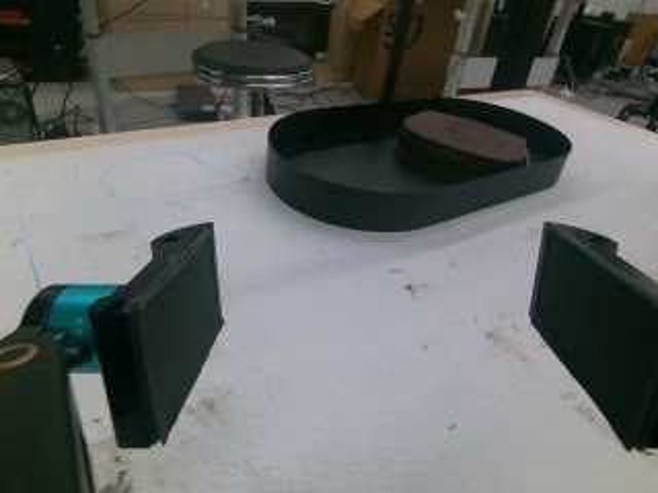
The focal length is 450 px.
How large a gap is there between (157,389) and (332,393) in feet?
0.41

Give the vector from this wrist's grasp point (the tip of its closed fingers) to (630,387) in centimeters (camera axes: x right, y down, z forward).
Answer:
(4.0, 1.7, -3.9)

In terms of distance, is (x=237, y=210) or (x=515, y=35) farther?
(x=515, y=35)

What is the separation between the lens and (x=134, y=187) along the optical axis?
12.23 inches

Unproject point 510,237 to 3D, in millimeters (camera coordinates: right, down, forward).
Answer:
(128, -6, 312)

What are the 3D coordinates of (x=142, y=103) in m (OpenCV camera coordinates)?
(-0.913, -0.701, 2.200)

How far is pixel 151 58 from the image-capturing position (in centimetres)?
165.2

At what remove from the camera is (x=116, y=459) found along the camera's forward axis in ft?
0.52

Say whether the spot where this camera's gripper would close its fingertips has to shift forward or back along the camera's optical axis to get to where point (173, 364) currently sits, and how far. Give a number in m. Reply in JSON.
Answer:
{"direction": "back", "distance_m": 0.032}

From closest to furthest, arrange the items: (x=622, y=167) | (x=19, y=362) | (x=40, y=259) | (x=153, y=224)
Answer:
(x=19, y=362), (x=40, y=259), (x=153, y=224), (x=622, y=167)

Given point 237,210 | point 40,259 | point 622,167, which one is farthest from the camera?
point 622,167

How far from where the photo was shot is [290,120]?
0.37 metres

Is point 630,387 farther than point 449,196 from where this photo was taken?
No

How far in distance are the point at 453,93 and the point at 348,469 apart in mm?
2356

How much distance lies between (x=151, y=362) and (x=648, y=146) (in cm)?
62.2

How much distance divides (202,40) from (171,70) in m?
0.17

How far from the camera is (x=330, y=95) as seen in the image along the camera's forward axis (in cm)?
271.6

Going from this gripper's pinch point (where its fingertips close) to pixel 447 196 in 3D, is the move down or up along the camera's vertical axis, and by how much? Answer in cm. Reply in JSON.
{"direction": "up", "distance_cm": 4.2}

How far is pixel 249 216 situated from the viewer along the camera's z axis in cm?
29.7

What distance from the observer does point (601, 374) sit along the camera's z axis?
8.3 cm

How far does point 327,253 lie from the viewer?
0.890ft

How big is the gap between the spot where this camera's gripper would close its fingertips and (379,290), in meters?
0.14

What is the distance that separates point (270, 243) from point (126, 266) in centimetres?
8.1

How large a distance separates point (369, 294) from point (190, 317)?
164 mm

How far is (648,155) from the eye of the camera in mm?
496

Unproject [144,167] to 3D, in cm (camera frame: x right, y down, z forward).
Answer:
(-13.8, -5.9, 33.7)

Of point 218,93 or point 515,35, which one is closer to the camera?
point 515,35
